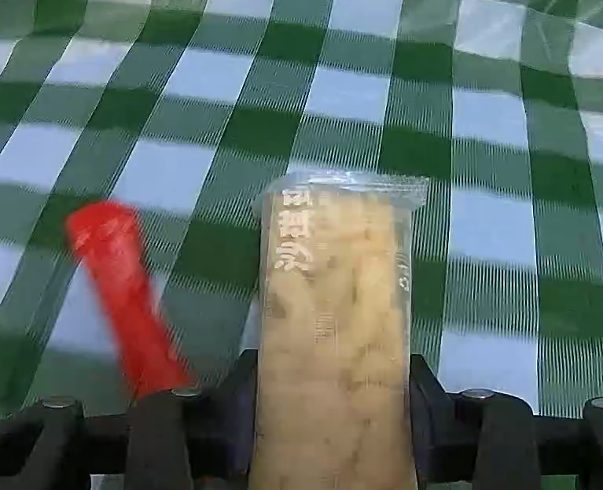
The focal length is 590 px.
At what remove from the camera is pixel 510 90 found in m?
0.237

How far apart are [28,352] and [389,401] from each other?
0.360 ft

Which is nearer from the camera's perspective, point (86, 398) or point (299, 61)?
point (86, 398)

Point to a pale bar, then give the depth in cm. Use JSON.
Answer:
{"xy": [336, 332], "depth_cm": 12.9}

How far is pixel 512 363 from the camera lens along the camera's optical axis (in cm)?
16.5

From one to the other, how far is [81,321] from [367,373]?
0.306 feet

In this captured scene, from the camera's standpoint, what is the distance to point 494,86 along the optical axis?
0.237 meters

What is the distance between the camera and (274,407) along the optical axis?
121 mm

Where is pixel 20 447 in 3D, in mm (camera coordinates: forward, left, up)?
(80, 44, -31)

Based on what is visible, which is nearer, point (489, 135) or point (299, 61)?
point (489, 135)

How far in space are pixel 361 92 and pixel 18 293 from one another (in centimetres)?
15.0

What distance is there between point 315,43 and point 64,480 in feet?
0.707

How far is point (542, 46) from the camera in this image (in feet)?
0.815

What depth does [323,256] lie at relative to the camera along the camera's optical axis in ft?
0.456

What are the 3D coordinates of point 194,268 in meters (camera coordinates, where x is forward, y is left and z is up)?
(0.182, 0.033, -0.007)

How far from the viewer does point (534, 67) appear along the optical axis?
0.806ft

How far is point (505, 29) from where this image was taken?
0.250m

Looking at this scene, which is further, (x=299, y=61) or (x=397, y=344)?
(x=299, y=61)
